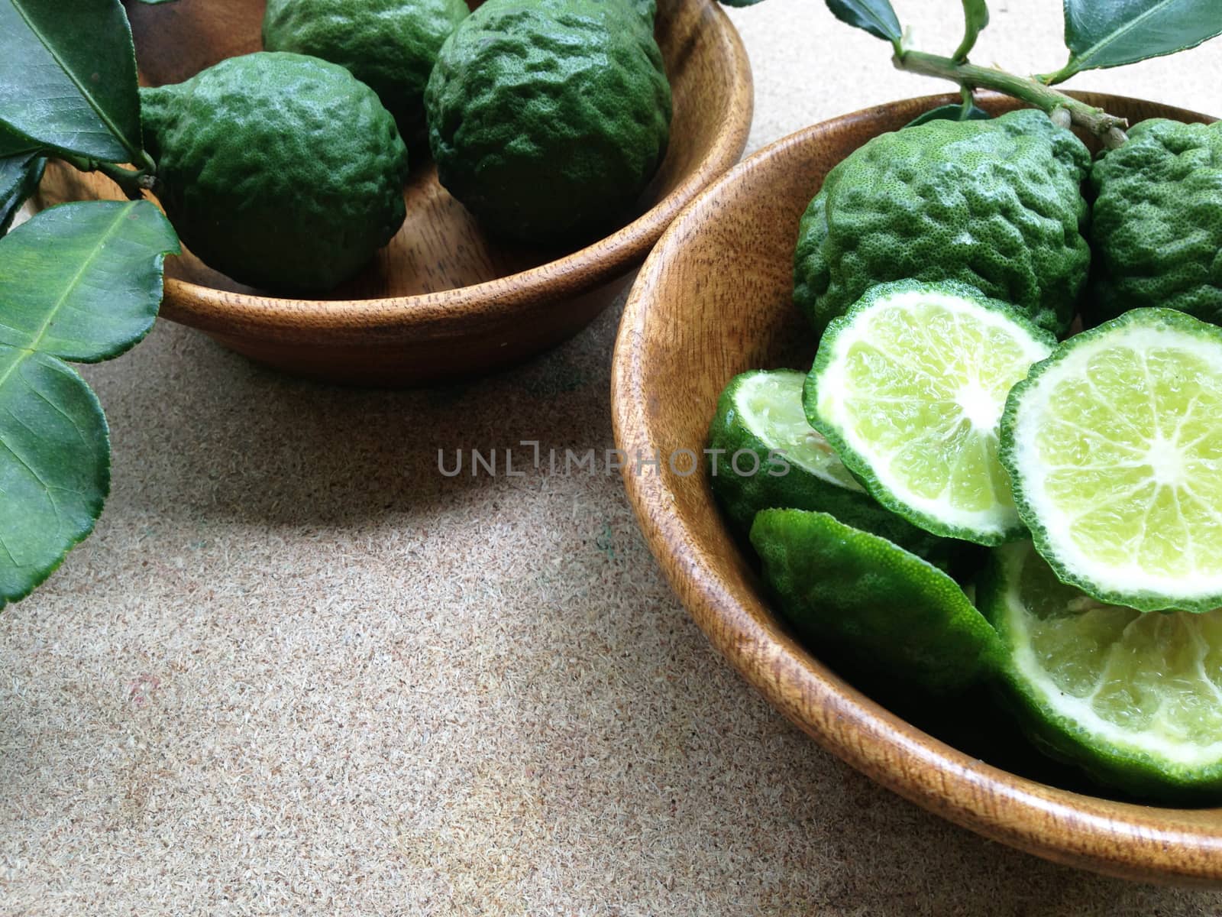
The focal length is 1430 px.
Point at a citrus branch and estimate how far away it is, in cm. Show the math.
Pixel: (1017, 89)
Opposite edges: (900, 53), (1127, 126)
Apparent size = √((1127 - 900)² + (126 - 53)²) = 238 px
True size ≈ 5.3 cm
Depth = focal length × true size / apparent size = 1430 × 5.3 / 238 = 31.8 cm
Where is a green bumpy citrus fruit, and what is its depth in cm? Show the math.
Pixel: (952, 217)
Opposite edges: (798, 238), (1084, 199)
Apparent size = √((1084 - 798)² + (238 - 199)²) = 289 px
True size ≈ 5.6 cm
Depth = focal length × true size / apparent size = 1430 × 5.6 / 289 = 27.7 cm
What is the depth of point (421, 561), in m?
0.318
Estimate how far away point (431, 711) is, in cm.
29.4
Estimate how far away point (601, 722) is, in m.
0.292
